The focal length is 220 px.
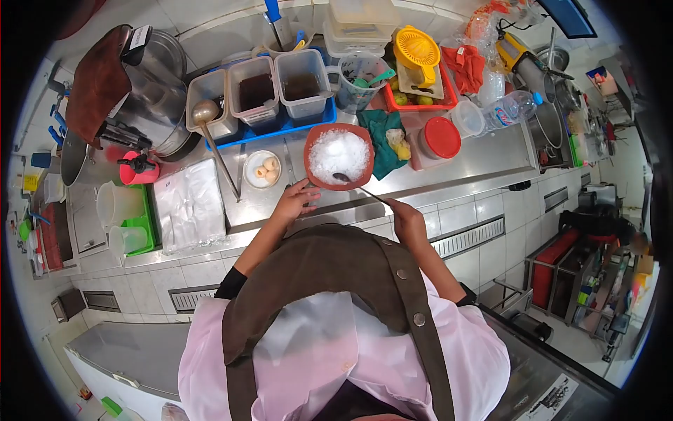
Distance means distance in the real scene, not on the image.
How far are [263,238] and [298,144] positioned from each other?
0.286 m

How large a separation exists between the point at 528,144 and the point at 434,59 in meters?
0.647

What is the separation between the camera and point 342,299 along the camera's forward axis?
0.698 feet

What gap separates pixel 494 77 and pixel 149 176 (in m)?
1.149

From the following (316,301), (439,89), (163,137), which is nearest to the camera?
(316,301)

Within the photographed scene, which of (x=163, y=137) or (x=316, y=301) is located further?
(x=163, y=137)

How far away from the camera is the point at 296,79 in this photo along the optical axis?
0.531m

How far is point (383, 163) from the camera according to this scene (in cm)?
56.7

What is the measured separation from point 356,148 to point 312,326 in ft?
1.433

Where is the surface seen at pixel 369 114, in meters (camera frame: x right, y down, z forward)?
(0.084, -0.271, 0.555)

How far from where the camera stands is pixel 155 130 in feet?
1.160

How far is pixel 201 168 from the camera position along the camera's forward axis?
1.683 feet

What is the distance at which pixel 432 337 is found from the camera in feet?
0.563

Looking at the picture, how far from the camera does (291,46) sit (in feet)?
1.438

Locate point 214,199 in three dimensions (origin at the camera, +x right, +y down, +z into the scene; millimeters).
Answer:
(-340, -35, 524)

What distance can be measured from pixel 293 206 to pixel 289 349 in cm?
28.6

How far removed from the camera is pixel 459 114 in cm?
46.3

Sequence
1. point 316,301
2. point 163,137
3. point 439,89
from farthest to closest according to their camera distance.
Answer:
point 439,89 > point 163,137 > point 316,301

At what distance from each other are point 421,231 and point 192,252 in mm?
586

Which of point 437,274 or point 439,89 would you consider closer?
point 437,274

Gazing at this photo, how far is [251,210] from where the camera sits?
0.555 metres

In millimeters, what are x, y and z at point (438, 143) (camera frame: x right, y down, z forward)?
(248, -170, 476)
